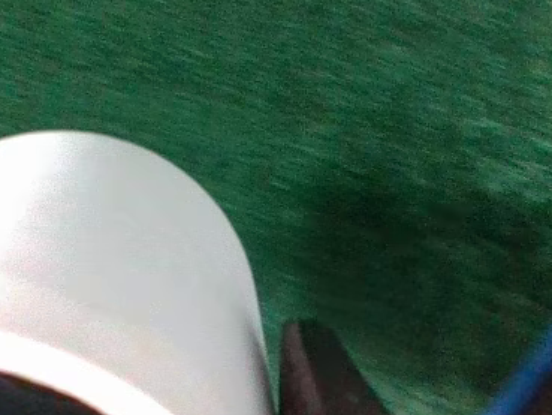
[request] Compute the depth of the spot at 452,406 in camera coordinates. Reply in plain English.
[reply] I'd say 11.2 inches.
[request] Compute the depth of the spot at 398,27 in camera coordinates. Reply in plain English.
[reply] I'd say 10.4 inches.
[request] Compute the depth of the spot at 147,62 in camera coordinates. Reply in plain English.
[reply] I'd say 10.6 inches.
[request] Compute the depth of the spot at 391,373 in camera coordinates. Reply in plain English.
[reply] I'd say 11.1 inches.
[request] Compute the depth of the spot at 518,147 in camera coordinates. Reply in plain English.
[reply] I'd say 10.5 inches.
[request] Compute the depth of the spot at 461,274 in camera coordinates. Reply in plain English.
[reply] I'd say 10.8 inches.
